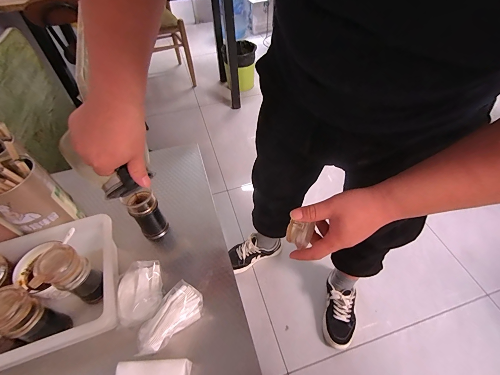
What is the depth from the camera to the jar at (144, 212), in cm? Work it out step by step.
Edges: (134, 193), (161, 237)
Physical size across the line of sight ≈ 10.8 cm
Apparent size = √((161 - 134)² + (237 - 193)²) = 52 px
Focal length ≈ 260 px
Depth = focal length × physical size / apparent size = 260 × 10.8 / 52 = 54.0 cm
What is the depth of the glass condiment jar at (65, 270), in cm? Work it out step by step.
Edges: (33, 264), (103, 283)
Physical size across the line of sight ≈ 12.3 cm
Apparent size = √((103 - 33)² + (283 - 264)²) = 73 px
Depth = focal length × physical size / apparent size = 260 × 12.3 / 73 = 43.8 cm
